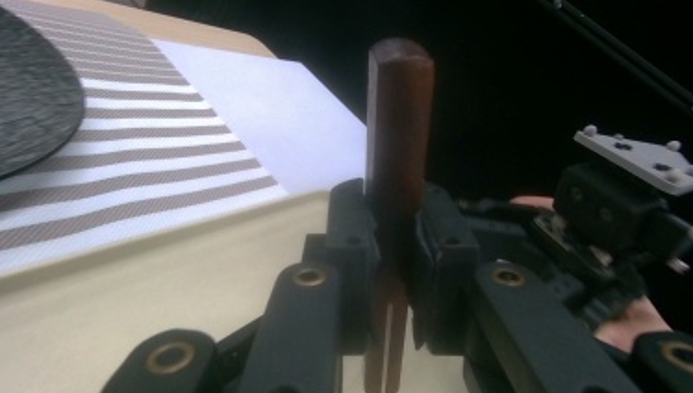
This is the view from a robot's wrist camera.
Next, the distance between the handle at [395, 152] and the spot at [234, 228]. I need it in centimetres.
As the crow flies, the handle at [395, 152] to the spot at [234, 228] is 21.1 cm.
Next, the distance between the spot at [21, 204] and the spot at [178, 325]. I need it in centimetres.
As the crow flies, the spot at [21, 204] to the spot at [178, 325] is 10.1 cm.
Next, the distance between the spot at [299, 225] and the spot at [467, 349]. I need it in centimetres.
As the crow flies, the spot at [299, 225] to the spot at [467, 349] is 24.9 cm.
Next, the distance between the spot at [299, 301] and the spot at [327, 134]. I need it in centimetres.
As the crow flies, the spot at [299, 301] to the spot at [327, 134] is 43.1 cm.
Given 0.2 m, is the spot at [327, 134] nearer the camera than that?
no
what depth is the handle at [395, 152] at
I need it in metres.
The camera is separated from the handle at [395, 152] by 0.085 m.
